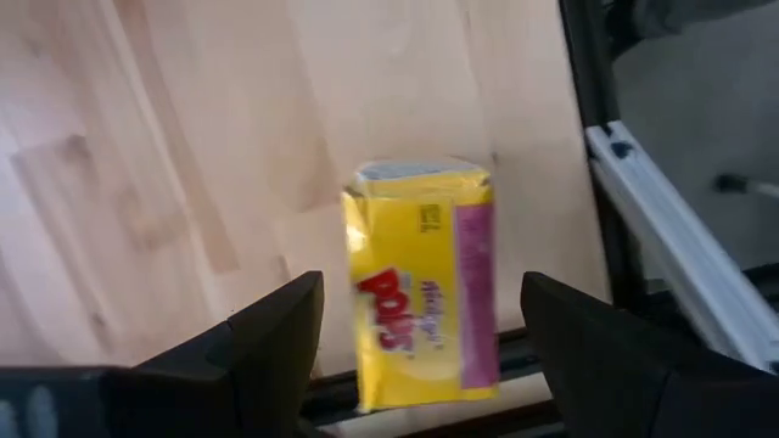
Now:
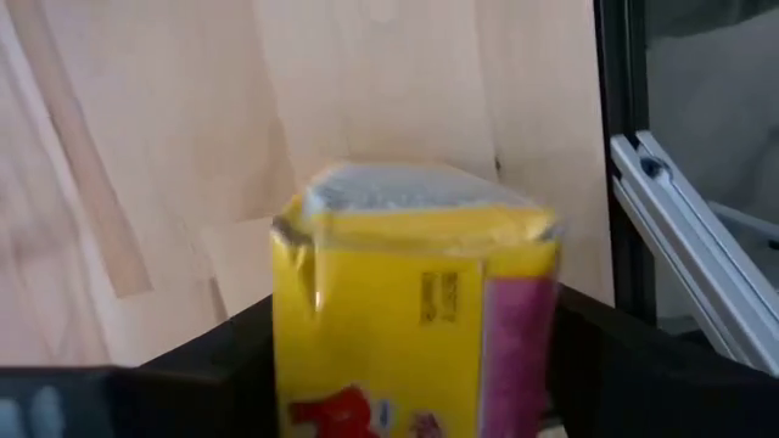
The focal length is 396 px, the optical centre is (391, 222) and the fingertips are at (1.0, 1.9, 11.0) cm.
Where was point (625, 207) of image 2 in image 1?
[604, 187]
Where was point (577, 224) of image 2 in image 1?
[566, 203]
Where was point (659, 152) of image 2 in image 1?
[627, 137]
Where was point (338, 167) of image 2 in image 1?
[372, 162]
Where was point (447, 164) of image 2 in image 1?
[450, 157]
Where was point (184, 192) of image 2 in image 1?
[258, 193]
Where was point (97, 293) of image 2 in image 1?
[201, 273]
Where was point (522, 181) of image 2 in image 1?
[515, 170]
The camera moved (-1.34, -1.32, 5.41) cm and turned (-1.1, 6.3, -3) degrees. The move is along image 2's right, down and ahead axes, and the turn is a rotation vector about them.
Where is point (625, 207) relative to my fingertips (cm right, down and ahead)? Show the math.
In image 1: (604, 187)
Lens distortion: small
Without the rotation = (604, 187) rotated by (1.1, -6.3, 3) degrees = (553, 191)
Disparity in x = 553 − 625 = -72 px
Pixels from centre = 553 − 391 = 162 px
Depth = (focal length × move right − pixels from centre × move ahead) / disparity = (396 × (-1.34) − 162 × 5.41) / (-72) = (-530.64 − 876.42) / (-72) = -1407.06 / (-72) = 19.5 cm
Right of the camera = (x − centre x) × depth / focal length = (625 − 391) × 19.5 / 396 = 11.5 cm
Down from the camera = (y − centre y) × depth / focal length = (207 − 222) × 19.5 / 396 = -0.7 cm
From the fingertips = (right, down, depth) − fingertips = (11.5, -0.7, 19.5) − (1.0, 1.9, 11.0) = (10.5, -2.6, 8.5) cm
Between the fingers? no
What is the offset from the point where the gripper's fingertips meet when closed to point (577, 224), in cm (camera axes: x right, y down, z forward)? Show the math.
In image 1: (566, 203)
Lens distortion: small
Without the rotation = (566, 203) rotated by (1.1, -6.3, 3) degrees = (517, 204)
Disparity in x = 517 − 577 = -60 px
Pixels from centre = 517 − 391 = 126 px
Depth = (focal length × move right − pixels from centre × move ahead) / disparity = (396 × (-1.34) − 126 × 5.41) / (-60) = (-530.64 − 681.66) / (-60) = -1212.3 / (-60) = 20.2 cm
Right of the camera = (x − centre x) × depth / focal length = (577 − 391) × 20.2 / 396 = 9.5 cm
Down from the camera = (y − centre y) × depth / focal length = (224 − 222) × 20.2 / 396 = 0.1 cm
From the fingertips = (right, down, depth) − fingertips = (9.5, 0.1, 20.2) − (1.0, 1.9, 11.0) = (8.5, -1.8, 9.2) cm
Between the fingers? no
